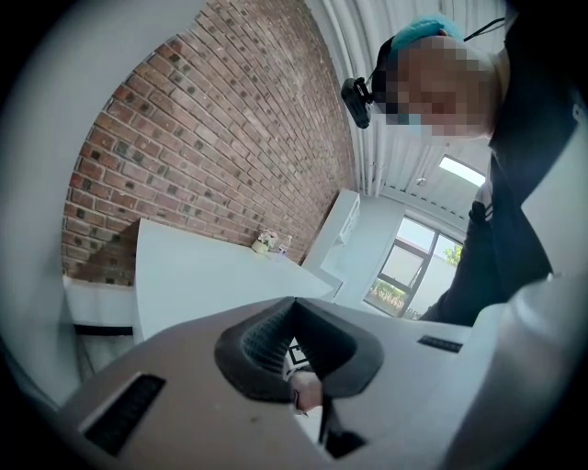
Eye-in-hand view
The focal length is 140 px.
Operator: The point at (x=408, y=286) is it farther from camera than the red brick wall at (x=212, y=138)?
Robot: Yep.
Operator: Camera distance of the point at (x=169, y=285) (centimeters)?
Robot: 26.2 cm.
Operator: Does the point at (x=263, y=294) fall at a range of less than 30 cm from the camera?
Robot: Nope.
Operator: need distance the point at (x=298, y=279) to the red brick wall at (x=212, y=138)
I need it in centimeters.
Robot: 92.9 cm.
